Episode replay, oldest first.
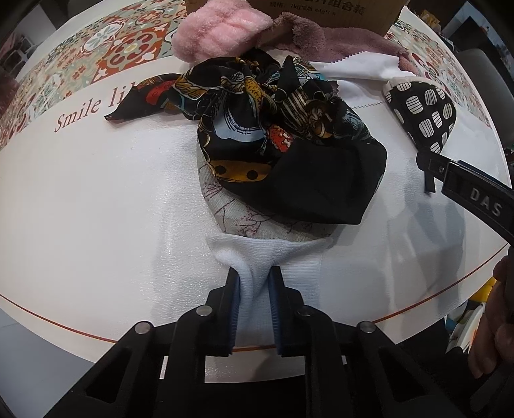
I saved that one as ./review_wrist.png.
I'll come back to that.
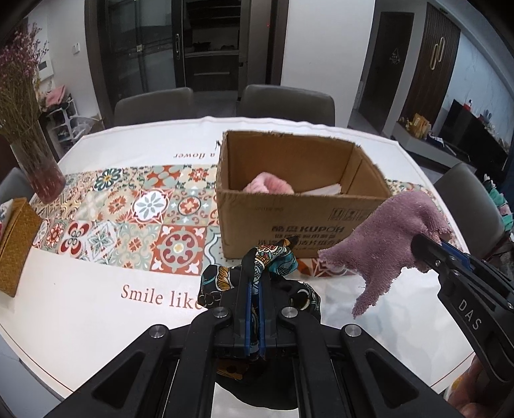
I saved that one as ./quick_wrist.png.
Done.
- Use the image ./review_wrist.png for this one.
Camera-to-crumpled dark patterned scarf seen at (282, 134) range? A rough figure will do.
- It's roughly 10 cm from the lens.
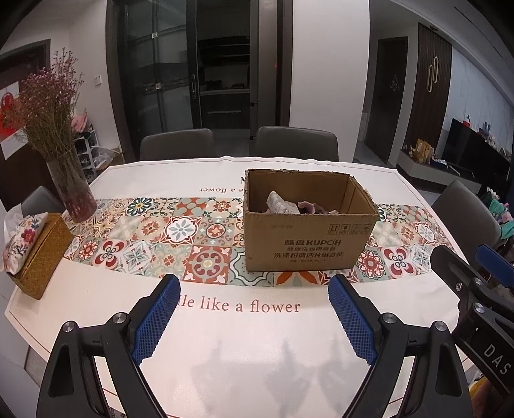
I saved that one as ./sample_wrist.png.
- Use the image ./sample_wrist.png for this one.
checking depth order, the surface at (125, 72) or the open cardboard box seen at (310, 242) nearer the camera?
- The open cardboard box seen at (310, 242).
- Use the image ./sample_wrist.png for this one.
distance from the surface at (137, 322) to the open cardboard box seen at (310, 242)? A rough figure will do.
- About 31 cm, straight-line.
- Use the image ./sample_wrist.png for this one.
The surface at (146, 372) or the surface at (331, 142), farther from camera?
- The surface at (331, 142) is the farther one.
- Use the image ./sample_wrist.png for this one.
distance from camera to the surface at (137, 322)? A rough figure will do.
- Around 6 cm.
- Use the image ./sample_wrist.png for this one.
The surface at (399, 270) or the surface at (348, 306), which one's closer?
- The surface at (348, 306) is nearer the lens.
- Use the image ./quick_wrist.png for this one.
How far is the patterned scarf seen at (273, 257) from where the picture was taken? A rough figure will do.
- Around 12 cm.
